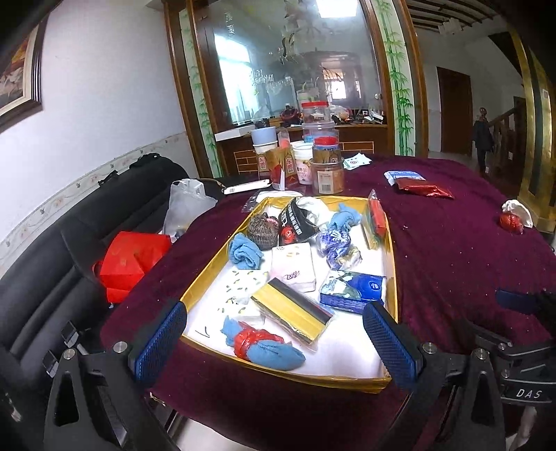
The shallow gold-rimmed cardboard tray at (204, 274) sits 10.5 inches from the camera.
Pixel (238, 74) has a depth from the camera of 50.0 inches.
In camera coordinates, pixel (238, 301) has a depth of 9.1 inches.
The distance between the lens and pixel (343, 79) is 42.1 inches.
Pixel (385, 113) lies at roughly 41.0 inches from the camera.
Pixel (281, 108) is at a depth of 53.3 inches.
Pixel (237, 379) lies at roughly 6.9 inches from the camera.
